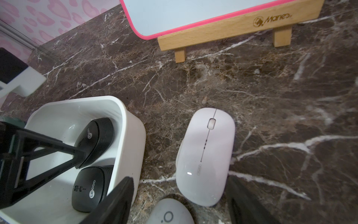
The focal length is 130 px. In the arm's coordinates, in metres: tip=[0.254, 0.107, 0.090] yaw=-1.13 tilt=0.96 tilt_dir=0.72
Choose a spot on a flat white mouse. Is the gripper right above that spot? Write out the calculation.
Flat white mouse: pixel (205, 155)
Spot straight below the gripper: (194, 181)
Error right in the picture: about 0.014 m
Error up in the picture: about 0.025 m
Picture right, in the arm's axes = (cos(yaw), sin(yaw)) = (cos(-1.13), sin(-1.13)) = (0.427, -0.904)
Picture up, in the arm's axes = (-sin(yaw), cos(yaw)) = (0.904, 0.427)
Move = error right * picture right + error up * picture up = 0.014 * (0.427, -0.904) + 0.025 * (0.904, 0.427) = (0.029, -0.002) m
Target = tip + move = (0.254, 0.107) + (0.029, -0.002) = (0.283, 0.105) m
Length of the move = sqrt(0.029^2 + (-0.002)^2) = 0.029 m
Lined up (within 0.02 m)? 0.029 >= 0.02, so no
